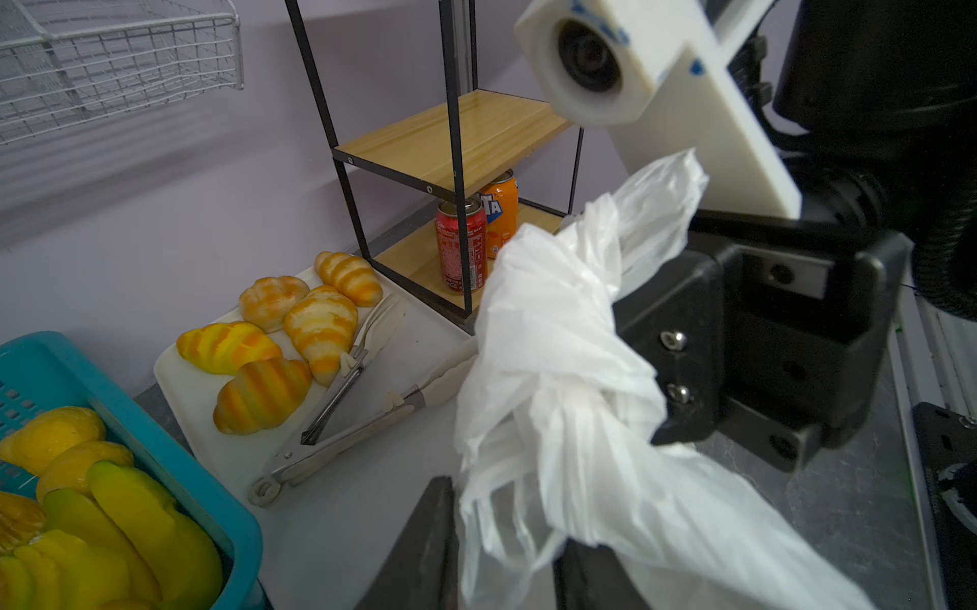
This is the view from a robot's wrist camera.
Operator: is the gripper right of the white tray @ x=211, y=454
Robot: Yep
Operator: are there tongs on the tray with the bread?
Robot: yes, metal tongs
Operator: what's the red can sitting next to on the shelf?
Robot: an orange can
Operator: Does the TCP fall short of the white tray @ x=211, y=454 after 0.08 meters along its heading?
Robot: Yep
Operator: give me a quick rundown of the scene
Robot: A white plastic bag hangs in front of a black robot gripper, over a work surface. Behind it is a white tray with bread rolls and metal tongs, next to a wood-and-black-metal shelf holding two drink cans. A teal basket of yellow and green fruit is at lower left, with a white wire basket above it.
